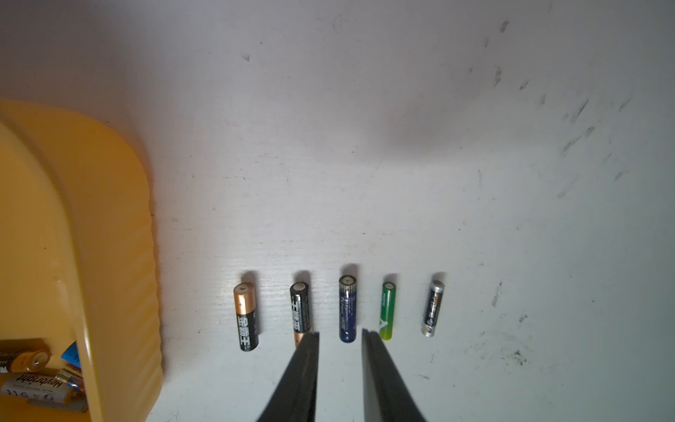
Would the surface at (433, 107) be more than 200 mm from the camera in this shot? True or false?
false

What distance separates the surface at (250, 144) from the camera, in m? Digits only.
0.151

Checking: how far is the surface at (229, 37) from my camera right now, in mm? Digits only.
135

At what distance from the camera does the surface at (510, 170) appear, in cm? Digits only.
15.9

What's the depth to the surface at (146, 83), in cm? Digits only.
14.0

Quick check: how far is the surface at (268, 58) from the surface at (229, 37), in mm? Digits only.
23

